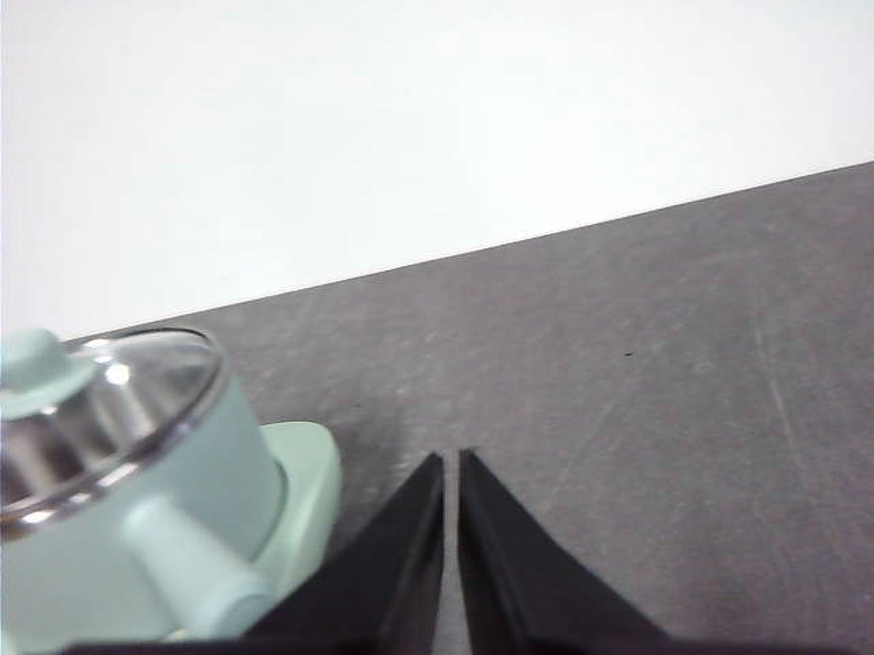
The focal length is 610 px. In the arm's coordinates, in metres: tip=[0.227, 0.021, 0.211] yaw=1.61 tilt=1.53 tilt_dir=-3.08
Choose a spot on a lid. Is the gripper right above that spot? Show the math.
Lid: at (92, 412)
Spot straight below the gripper: below the picture
Error right in the picture ≈ -0.192 m
Error up in the picture ≈ 0.158 m
Picture right, in the arm's axes = (cos(yaw), sin(yaw)) = (cos(1.61), sin(1.61)) = (-0.039, 0.999)
Picture up, in the arm's axes = (-sin(yaw), cos(yaw)) = (-0.999, -0.039)
Move = error right · picture right + error up · picture up = -0.192 · (-0.039, 0.999) + 0.158 · (-0.999, -0.039) = (-0.150, -0.198) m
Target = tip + move = (0.227, 0.021) + (-0.150, -0.198) = (0.077, -0.177) m
Length of the move = √((-0.150)² + (-0.198)²) = 0.248 m
Lined up (within 0.02 m)? 0.248 ≥ 0.02, so no
